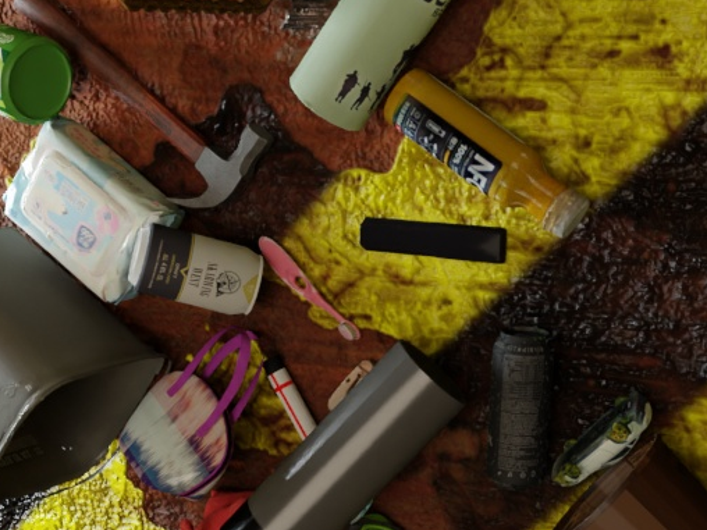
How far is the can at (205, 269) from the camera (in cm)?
118.2
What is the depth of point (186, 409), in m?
1.197
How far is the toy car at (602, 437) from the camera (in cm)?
107.9
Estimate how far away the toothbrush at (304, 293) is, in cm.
118.8
